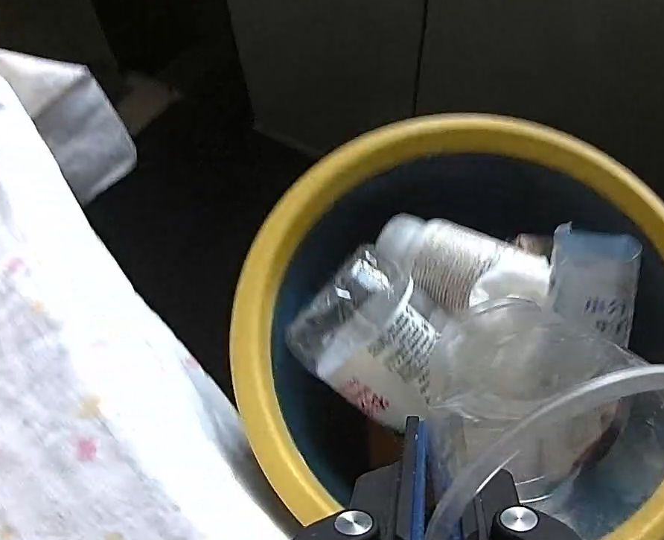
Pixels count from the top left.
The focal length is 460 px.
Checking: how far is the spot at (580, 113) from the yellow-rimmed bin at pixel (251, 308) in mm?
Roughly 487mm.

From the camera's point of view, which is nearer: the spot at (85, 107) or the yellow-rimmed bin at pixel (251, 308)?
The yellow-rimmed bin at pixel (251, 308).

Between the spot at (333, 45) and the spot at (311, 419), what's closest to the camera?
The spot at (311, 419).

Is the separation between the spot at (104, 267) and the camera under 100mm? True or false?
False.

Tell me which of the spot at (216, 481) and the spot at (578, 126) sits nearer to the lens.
The spot at (216, 481).

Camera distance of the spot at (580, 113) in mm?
Roughly 480mm.

